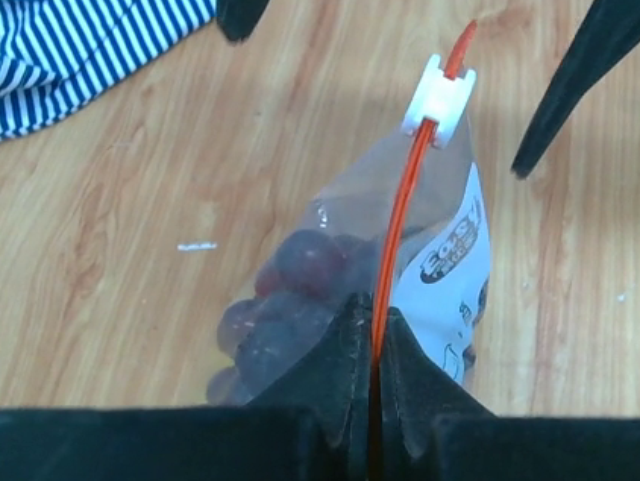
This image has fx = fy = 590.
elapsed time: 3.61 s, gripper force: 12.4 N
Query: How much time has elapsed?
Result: The elapsed time is 3.61 s.
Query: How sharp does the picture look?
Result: The picture looks a little soft and blurry, without much fine detail.
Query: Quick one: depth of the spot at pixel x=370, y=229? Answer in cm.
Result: Relative to the camera, the spot at pixel x=370, y=229 sits at a depth of 15.6 centimeters.
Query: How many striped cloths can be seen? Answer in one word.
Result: One
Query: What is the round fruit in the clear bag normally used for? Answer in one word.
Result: Eating
